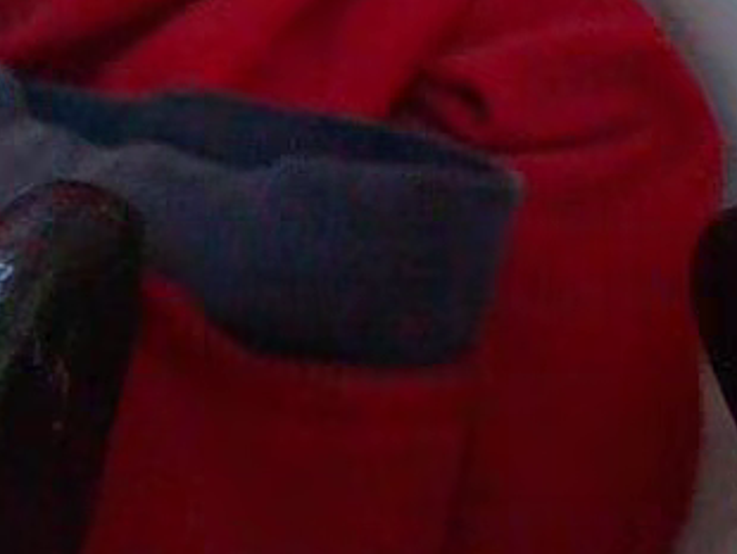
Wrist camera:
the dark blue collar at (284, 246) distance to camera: 10.7 cm
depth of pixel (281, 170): 11.0 cm
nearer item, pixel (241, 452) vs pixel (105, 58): Pixel (241, 452)
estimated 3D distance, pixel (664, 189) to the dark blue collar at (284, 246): 4.8 cm
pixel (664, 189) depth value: 11.7 cm
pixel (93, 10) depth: 13.6 cm
